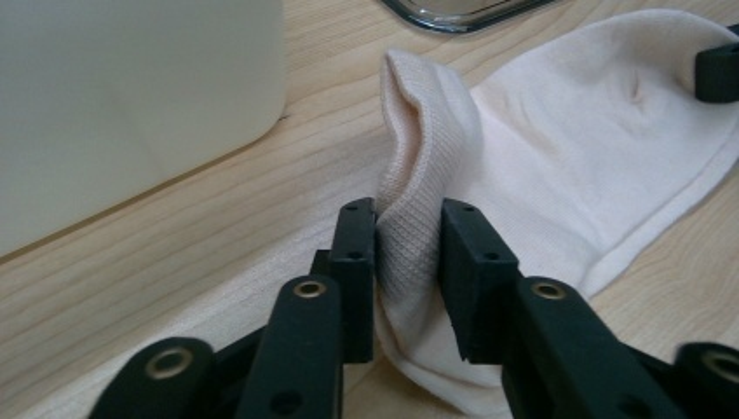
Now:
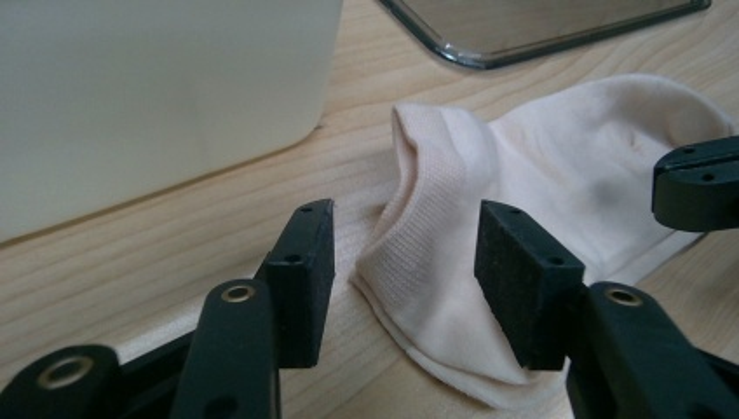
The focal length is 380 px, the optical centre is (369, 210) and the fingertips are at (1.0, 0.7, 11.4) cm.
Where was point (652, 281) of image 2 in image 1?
[656, 250]
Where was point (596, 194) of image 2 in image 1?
[591, 161]
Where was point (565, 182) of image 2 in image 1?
[555, 151]
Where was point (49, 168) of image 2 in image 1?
out of view
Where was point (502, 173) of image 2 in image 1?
[485, 148]
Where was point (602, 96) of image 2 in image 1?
[605, 41]
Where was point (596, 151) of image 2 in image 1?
[592, 109]
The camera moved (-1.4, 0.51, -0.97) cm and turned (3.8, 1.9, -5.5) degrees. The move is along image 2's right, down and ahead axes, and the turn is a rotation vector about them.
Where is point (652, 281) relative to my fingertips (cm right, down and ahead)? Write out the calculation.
Match in image 1: (656, 250)
Lens distortion: small
Corrected for the turn = (656, 250) rotated by (-3.8, -1.9, 5.5) degrees = (634, 301)
Disparity in y = 301 - 281 = 20 px
Pixels from centre = 301 - 210 = 91 px
Depth = (focal length * move down - pixels from centre * move ahead) / disparity = (380 * 0.51 - 91 * (-0.97)) / 20 = (193.8 - (-88.27)) / 20 = 282.07 / 20 = 14.1 cm
Right of the camera = (x - centre x) * depth / focal length = (652 - 369) * 14.1 / 380 = 10.5 cm
Down from the camera = (y - centre y) * depth / focal length = (281 - 210) * 14.1 / 380 = 2.6 cm
Offset = (right, down, depth) - fingertips = (10.5, 2.6, 14.1) - (1.0, 0.7, 11.4) = (9.5, 1.9, 2.7) cm
Between the fingers? no
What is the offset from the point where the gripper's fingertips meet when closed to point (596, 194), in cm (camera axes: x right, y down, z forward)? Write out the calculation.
Match in image 1: (591, 161)
Lens distortion: small
Corrected for the turn = (591, 161) rotated by (-3.8, -1.9, 5.5) degrees = (576, 207)
Disparity in x = 576 - 596 = -20 px
Pixels from centre = 576 - 369 = 207 px
Depth = (focal length * move right - pixels from centre * move ahead) / disparity = (380 * (-1.4) - 207 * (-0.97)) / (-20) = (-532 - (-200.79)) / (-20) = -331.21 / (-20) = 16.6 cm
Right of the camera = (x - centre x) * depth / focal length = (596 - 369) * 16.6 / 380 = 9.9 cm
Down from the camera = (y - centre y) * depth / focal length = (194 - 210) * 16.6 / 380 = -0.7 cm
Offset = (right, down, depth) - fingertips = (9.9, -0.7, 16.6) - (1.0, 0.7, 11.4) = (8.9, -1.4, 5.2) cm
Between the fingers? no
